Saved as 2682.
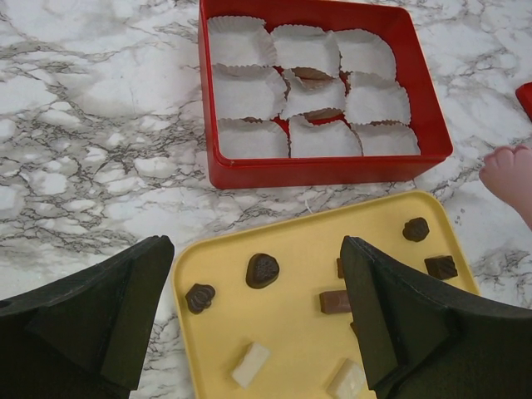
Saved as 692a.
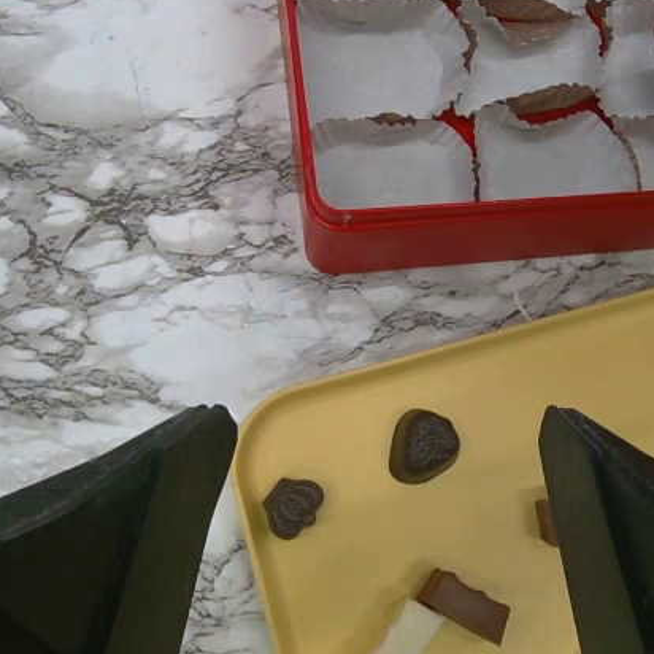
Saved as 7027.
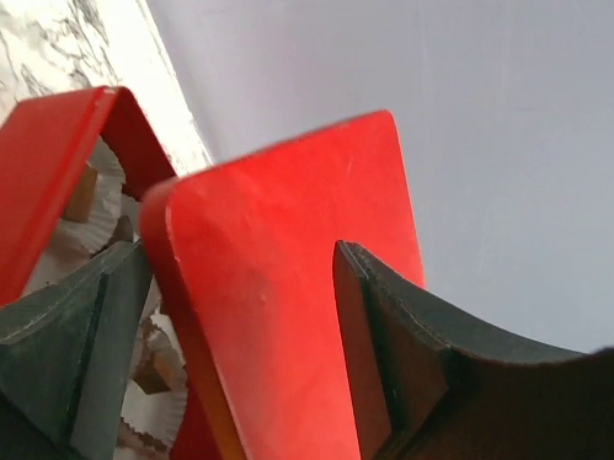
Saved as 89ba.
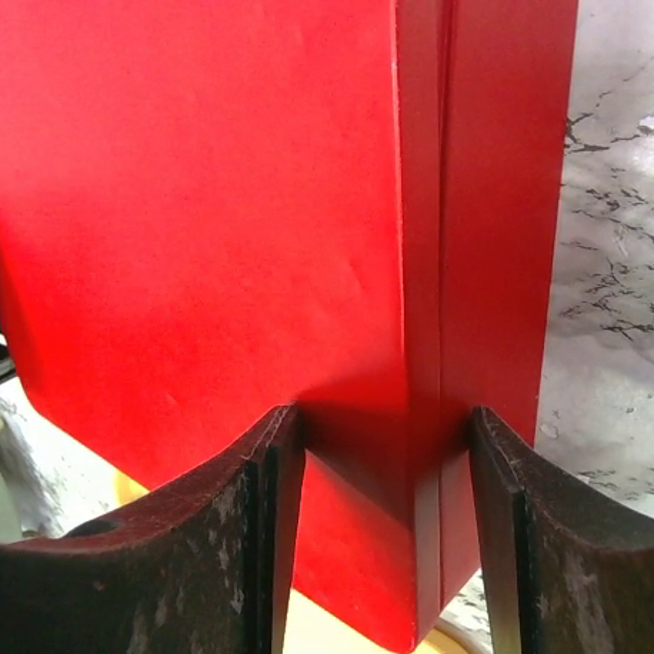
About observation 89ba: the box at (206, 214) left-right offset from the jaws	left: 4.3 centimeters
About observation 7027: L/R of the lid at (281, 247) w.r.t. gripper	right
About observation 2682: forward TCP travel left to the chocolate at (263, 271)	6.2 centimeters
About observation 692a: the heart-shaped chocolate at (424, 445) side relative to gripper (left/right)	right
